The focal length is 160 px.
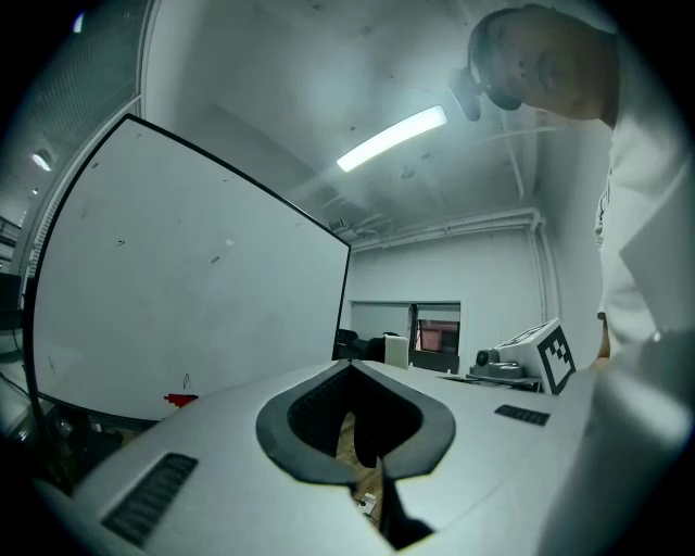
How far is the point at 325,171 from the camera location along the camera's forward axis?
246.1cm

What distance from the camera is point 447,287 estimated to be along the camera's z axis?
220.7cm

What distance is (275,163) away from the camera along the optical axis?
207.3cm

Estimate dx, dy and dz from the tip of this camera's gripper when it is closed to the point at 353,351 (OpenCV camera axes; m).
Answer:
(0.075, 0.929, 1.980)

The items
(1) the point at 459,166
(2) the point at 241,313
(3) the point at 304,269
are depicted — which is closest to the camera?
(2) the point at 241,313

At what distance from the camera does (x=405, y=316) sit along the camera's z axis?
260.7 centimetres

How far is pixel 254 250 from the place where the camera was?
1.739 feet

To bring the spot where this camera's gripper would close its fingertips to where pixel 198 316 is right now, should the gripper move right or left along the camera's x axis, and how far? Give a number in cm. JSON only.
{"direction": "left", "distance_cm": 44.7}

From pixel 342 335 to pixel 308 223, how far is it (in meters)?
1.64

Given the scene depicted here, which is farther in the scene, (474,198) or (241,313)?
(474,198)

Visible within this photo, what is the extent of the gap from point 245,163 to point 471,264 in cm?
347.9

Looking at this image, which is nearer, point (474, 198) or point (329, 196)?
point (474, 198)

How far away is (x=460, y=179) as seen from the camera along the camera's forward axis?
1881 millimetres

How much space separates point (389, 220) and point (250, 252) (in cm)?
264.5

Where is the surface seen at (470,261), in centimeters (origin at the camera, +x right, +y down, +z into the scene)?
(180.5, -25.1, 206.5)

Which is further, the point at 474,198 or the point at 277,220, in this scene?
the point at 474,198

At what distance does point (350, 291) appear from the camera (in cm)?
329.7

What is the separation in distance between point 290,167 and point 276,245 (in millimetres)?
2436

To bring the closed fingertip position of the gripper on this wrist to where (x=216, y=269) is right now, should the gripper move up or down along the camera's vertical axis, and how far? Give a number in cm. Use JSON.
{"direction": "up", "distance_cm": 7.9}

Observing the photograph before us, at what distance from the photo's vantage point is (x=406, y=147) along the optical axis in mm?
1758

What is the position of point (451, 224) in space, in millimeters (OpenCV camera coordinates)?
(1464, -763, 2028)

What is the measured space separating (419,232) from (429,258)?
45.8cm

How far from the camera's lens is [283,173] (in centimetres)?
220.0

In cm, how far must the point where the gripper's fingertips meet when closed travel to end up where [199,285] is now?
52.5

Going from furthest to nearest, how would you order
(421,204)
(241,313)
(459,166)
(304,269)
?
(421,204), (459,166), (304,269), (241,313)

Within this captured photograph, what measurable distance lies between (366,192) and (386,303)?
1.95 m

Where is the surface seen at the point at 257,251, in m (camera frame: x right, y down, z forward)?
(-0.319, -0.096, 0.540)
